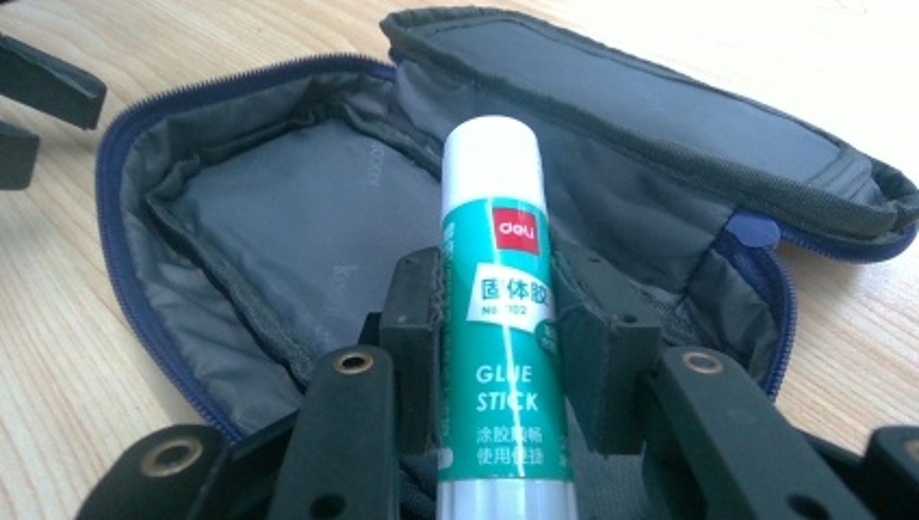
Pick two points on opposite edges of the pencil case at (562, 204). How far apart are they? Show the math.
Actual span: about 26.9 cm
Endpoints: (102, 242), (902, 177)
Apparent span = sqrt((902 - 102)^2 + (242 - 177)^2) = 803 px
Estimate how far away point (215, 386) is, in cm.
11.7
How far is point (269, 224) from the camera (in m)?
0.179
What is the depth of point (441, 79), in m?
0.202
